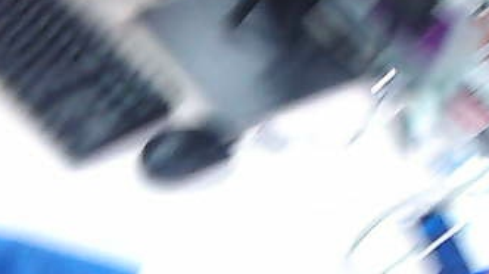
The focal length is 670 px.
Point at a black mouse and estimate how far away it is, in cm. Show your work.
Position in the image: (176, 153)
Endpoints: (141, 156), (229, 150)
Span in the image = sqrt((229 - 141)^2 + (156 - 150)^2) = 88 px
Real span: about 9.0 cm
Depth = focal length * real span / span in the image = 670 * 9.0 / 88 = 68.5 cm
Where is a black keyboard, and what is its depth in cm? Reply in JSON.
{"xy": [49, 55], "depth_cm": 73.3}
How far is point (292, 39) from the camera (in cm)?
86.8
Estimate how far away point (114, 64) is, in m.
0.738
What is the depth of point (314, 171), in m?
0.744
